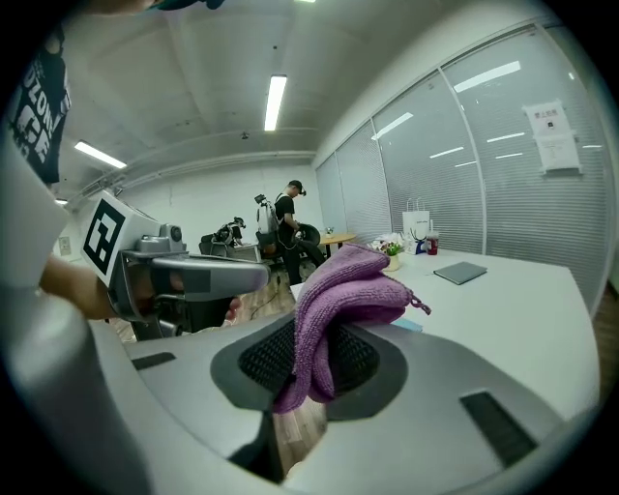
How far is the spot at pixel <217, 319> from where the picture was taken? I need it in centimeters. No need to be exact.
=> 14 centimeters
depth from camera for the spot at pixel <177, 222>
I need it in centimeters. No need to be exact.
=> 307 centimeters
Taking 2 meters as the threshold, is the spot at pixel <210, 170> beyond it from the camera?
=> Yes
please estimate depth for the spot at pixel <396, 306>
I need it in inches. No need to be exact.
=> 4 inches
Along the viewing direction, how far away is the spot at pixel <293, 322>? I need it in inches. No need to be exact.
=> 4 inches
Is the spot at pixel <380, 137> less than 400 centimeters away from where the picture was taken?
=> Yes
